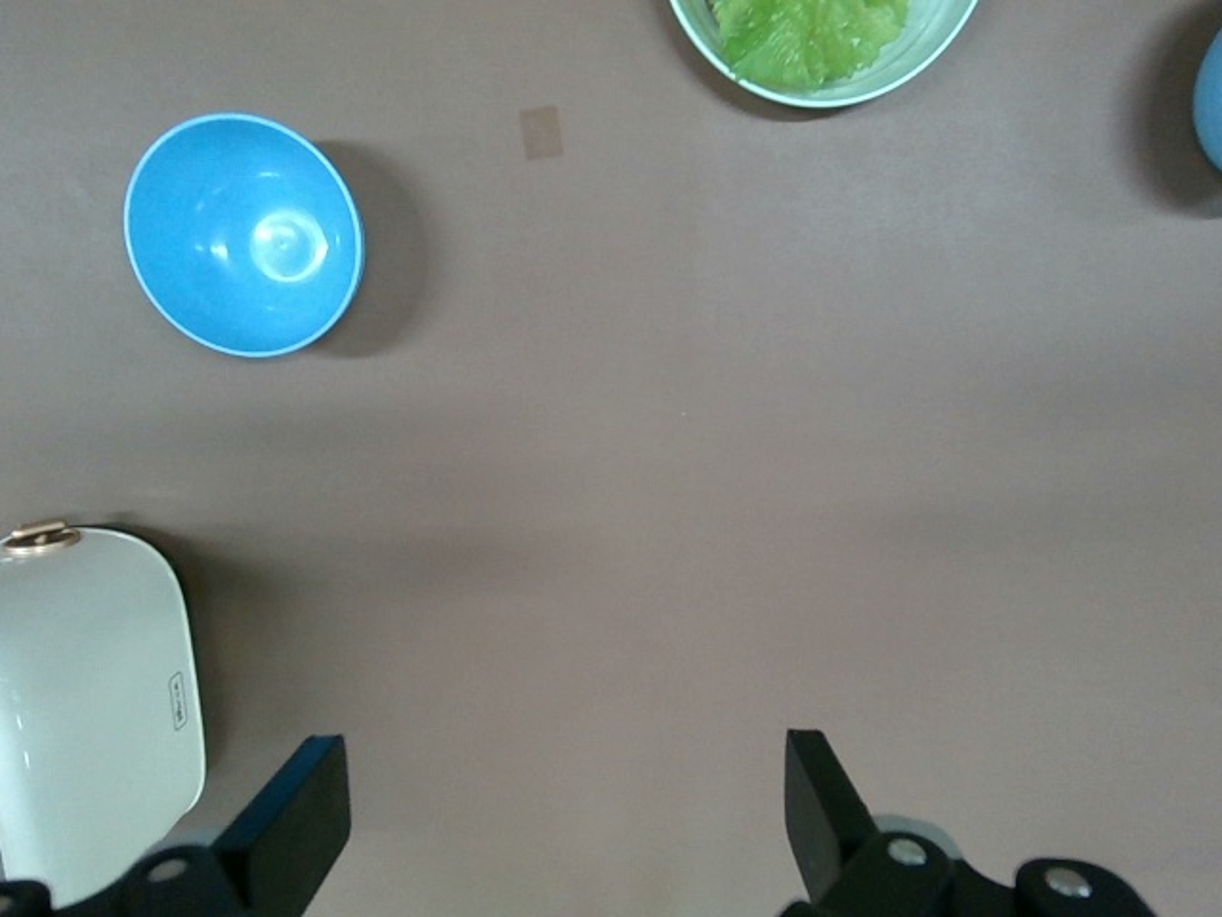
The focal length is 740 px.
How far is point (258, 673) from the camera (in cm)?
54.5
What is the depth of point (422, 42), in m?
0.45
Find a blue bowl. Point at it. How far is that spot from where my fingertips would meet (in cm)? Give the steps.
Where the fingertips would meet: at (570, 746), depth ≈ 16.4 cm
Blue bowl: at (239, 214), depth ≈ 45.8 cm
Forward = object depth - fingertip depth = 45.8 - 16.4 = 29.4 cm
Right of the fingertips ≈ -22.5 cm
Down from the fingertips ≈ -21.9 cm
Straight-line distance = √(forward² + right² + down²) = √(29.4² + (-22.5)² + (-21.9)²) = 43.0 cm
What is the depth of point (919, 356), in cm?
50.1
